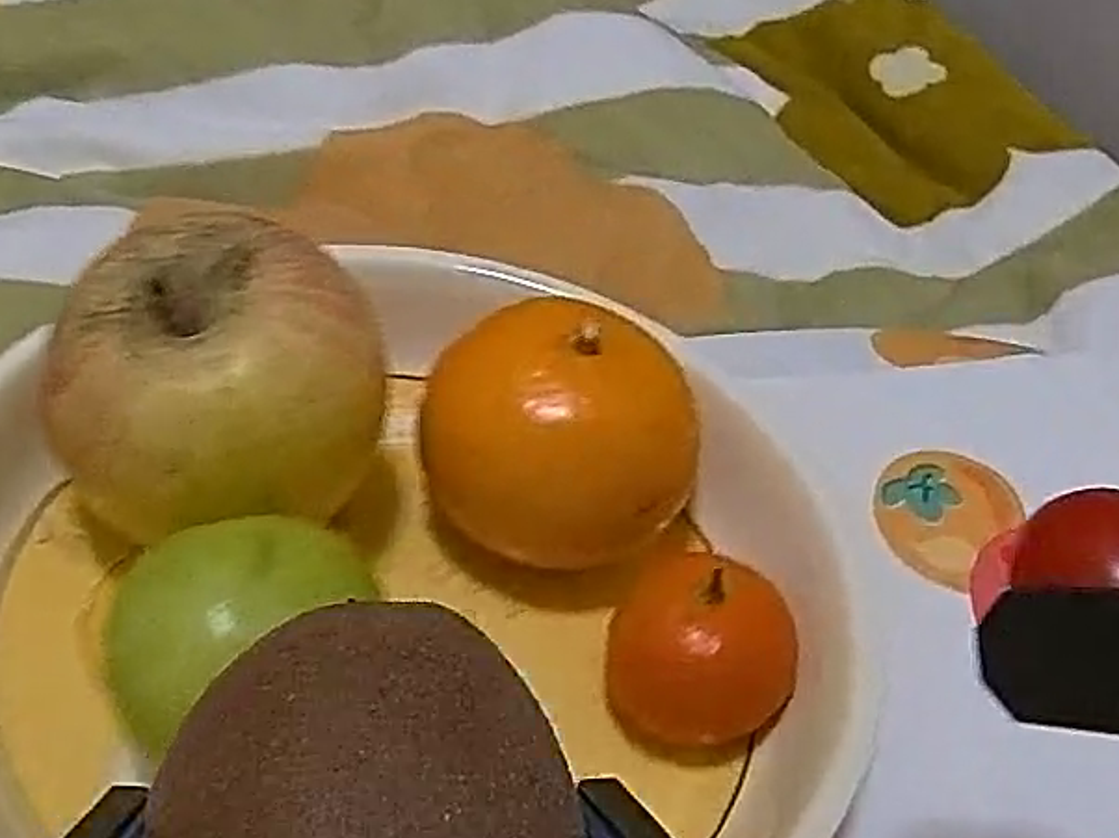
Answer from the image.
Would the green apple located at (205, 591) be right of centre in a horizontally flipped copy of this image?
Answer: yes
Moving the green apple away from the photo's centre by pulling: which side is the puller on, right or left?
Answer: left
Would the tomato located at (1093, 532) appear on the right or left if this photo were shown unmirrored?
Answer: right
Which side of the tomato located at (1093, 532), left or right from the camera's view, can a gripper come in from sideways with no risk of bumping the smaller orange located at (701, 641)?
Answer: right
